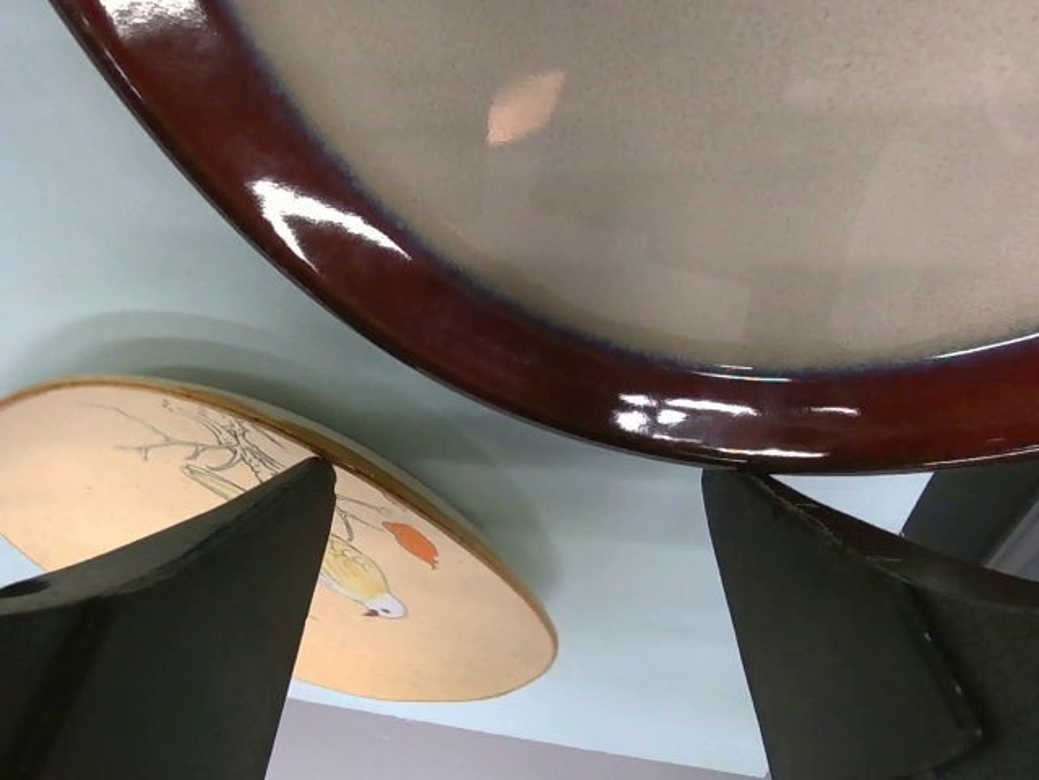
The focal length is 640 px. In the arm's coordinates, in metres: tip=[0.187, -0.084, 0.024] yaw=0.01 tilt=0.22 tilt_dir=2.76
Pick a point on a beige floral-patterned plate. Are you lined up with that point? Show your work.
Beige floral-patterned plate: at (419, 616)
Where the gripper would land: (522, 451)
Gap right in the picture ≈ -0.039 m
Gap up in the picture ≈ -0.102 m
Picture right, in the arm's axes = (cos(yaw), sin(yaw)) = (cos(0.01), sin(0.01)) = (1.000, 0.010)
Picture up, in the arm's axes = (-sin(yaw), cos(yaw)) = (-0.010, 1.000)
Move = gap right × picture right + gap up × picture up = -0.039 × (1.000, 0.010) + (-0.102) × (-0.010, 1.000) = (-0.038, -0.102) m
New position = tip + move = (0.187, -0.084) + (-0.038, -0.102) = (0.149, -0.186) m
Length of the move = √((-0.038)² + (-0.102)²) = 0.109 m
Lined up (within 0.02 m)? 0.109 ≥ 0.02, so no
